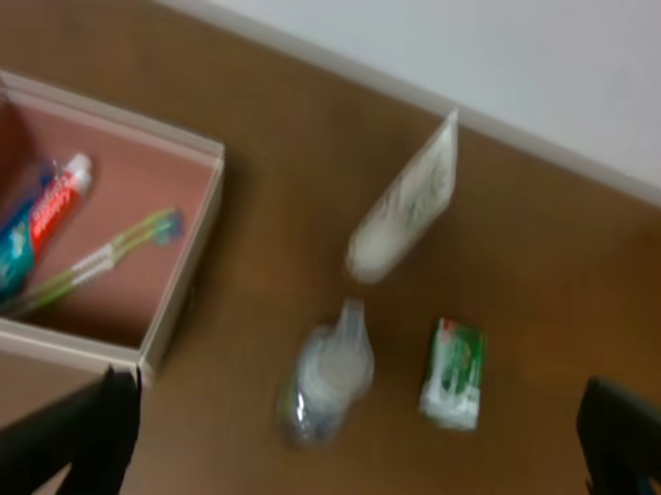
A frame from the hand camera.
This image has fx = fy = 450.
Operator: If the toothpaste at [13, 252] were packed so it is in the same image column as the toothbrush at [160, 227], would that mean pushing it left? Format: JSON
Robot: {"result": "no"}
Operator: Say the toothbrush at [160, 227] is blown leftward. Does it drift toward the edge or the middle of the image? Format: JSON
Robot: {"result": "the edge"}
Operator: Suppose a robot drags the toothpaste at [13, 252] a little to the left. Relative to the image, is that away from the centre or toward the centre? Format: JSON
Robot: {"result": "away from the centre"}
